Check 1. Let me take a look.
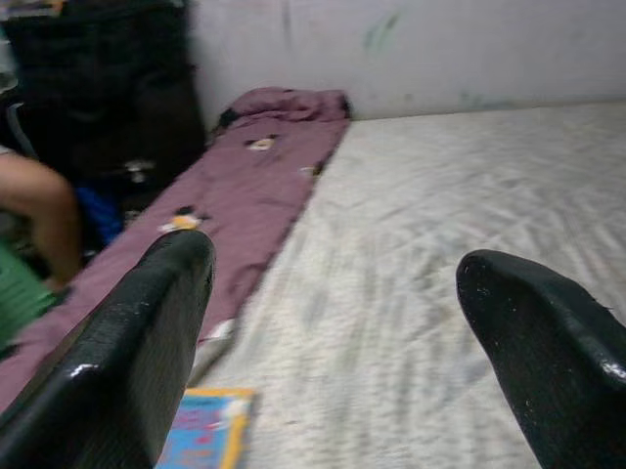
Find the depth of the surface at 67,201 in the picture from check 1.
Maybe 100.9 centimetres.
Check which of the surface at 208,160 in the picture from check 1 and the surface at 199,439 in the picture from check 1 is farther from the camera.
The surface at 208,160 in the picture from check 1 sits farther back.
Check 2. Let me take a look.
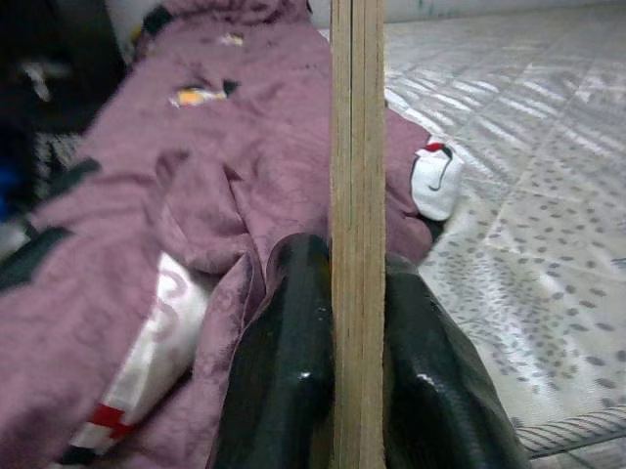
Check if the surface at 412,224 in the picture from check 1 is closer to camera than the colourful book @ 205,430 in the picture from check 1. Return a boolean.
false
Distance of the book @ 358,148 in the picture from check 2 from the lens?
6.6 centimetres from the camera.
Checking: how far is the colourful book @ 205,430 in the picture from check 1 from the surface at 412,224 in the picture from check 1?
They're about 52.6 centimetres apart.
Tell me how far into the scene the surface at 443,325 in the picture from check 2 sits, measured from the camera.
The camera is 6.2 centimetres from the surface at 443,325 in the picture from check 2.
